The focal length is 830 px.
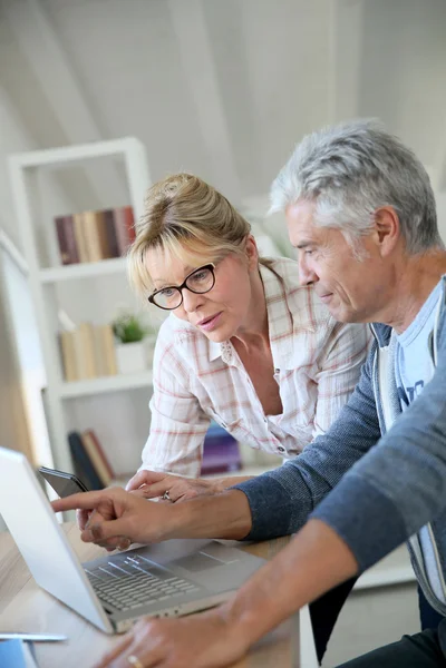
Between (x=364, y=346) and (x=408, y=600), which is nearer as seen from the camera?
(x=364, y=346)

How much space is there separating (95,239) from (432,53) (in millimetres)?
2463

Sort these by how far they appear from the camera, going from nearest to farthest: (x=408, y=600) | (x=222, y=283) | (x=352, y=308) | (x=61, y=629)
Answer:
(x=61, y=629) → (x=352, y=308) → (x=222, y=283) → (x=408, y=600)

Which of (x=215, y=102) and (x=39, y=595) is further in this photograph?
(x=215, y=102)

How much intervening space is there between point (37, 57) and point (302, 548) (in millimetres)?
3790

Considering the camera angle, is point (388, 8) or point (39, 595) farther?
point (388, 8)

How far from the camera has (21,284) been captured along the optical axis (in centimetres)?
450

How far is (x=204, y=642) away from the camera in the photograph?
2.85 ft

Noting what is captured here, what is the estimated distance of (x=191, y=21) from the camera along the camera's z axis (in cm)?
418

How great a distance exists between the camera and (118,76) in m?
4.45

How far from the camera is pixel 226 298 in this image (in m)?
1.79

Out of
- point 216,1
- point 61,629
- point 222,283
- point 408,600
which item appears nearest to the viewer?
point 61,629

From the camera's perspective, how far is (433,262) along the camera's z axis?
1.34m

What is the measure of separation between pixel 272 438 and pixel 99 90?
10.2 ft

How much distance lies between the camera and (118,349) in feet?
12.0

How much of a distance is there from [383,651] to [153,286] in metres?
0.86

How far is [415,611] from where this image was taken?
9.45 feet

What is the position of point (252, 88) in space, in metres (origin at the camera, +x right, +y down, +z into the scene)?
(0.17, -1.44, 4.85)

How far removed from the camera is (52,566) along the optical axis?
1148mm

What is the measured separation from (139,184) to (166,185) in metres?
1.74

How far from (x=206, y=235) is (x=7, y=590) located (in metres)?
0.81

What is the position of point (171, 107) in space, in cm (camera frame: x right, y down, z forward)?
(-30, -131, 479)

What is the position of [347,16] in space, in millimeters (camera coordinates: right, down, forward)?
(655, -1677, 4359)
